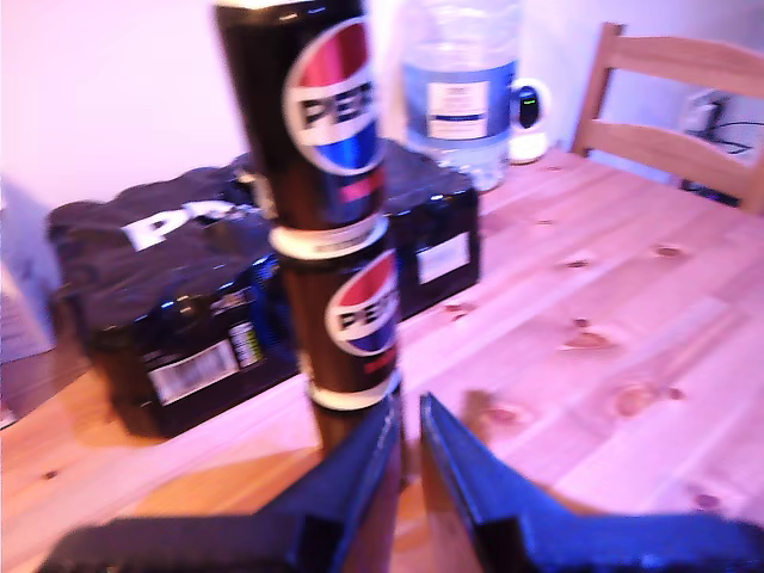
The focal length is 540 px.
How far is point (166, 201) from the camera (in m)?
0.55
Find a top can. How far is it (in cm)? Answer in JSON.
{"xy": [295, 54], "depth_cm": 21.1}
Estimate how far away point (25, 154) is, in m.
0.55
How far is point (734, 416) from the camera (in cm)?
44.1
